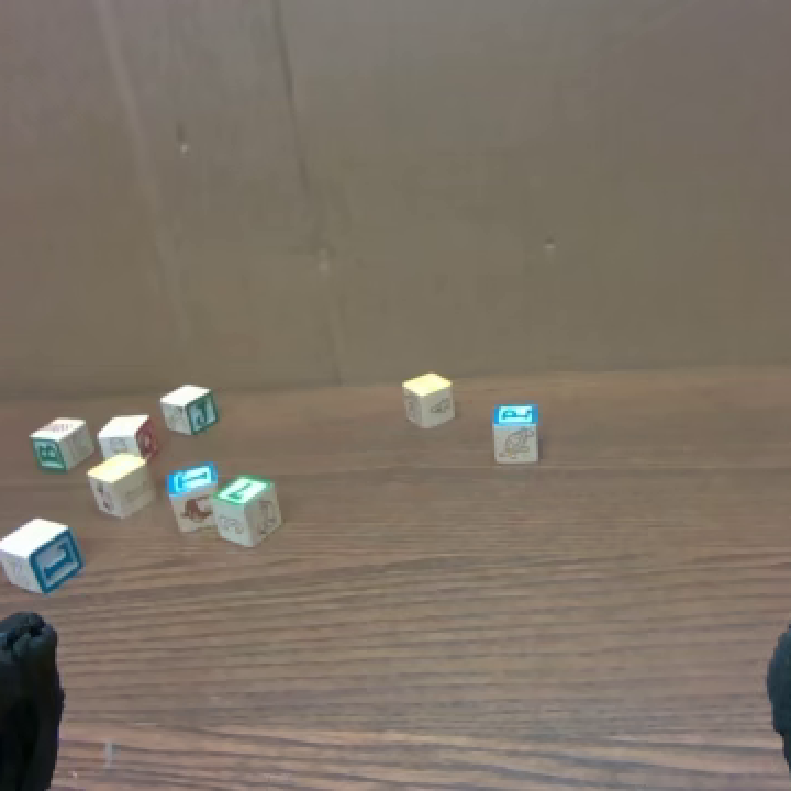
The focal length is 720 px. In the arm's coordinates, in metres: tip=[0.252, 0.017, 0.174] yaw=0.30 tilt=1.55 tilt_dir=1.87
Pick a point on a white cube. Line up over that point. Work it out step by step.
White cube: pixel (38, 552)
Spot straight below the gripper: below the picture
Offset right in the picture: about -0.248 m
Offset up in the picture: about 0.258 m
Picture right, in the arm's axes = (cos(yaw), sin(yaw)) = (cos(0.30), sin(0.30)) = (0.955, 0.296)
Picture up, in the arm's axes = (-sin(yaw), cos(yaw)) = (-0.296, 0.955)
Move = offset right * picture right + offset up * picture up = -0.248 * (0.955, 0.296) + 0.258 * (-0.296, 0.955) = (-0.313, 0.173) m
Goal = tip + move = (0.252, 0.017) + (-0.313, 0.173) = (-0.061, 0.190) m
Length of the move = sqrt((-0.313)^2 + 0.173^2) = 0.358 m
Already lined up (within 0.02 m)? 0.358 >= 0.02, so no
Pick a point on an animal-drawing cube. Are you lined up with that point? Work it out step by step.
Animal-drawing cube: pixel (190, 482)
Spot straight below the gripper: below the picture
Offset right in the picture: about -0.174 m
Offset up in the picture: about 0.314 m
Picture right, in the arm's axes = (cos(yaw), sin(yaw)) = (cos(0.30), sin(0.30)) = (0.955, 0.296)
Picture up, in the arm's axes = (-sin(yaw), cos(yaw)) = (-0.296, 0.955)
Move = offset right * picture right + offset up * picture up = -0.174 * (0.955, 0.296) + 0.314 * (-0.296, 0.955) = (-0.259, 0.248) m
Goal = tip + move = (0.252, 0.017) + (-0.259, 0.248) = (-0.007, 0.265) m
Length of the move = sqrt((-0.259)^2 + 0.248^2) = 0.359 m
Lined up (within 0.02 m)? 0.359 >= 0.02, so no
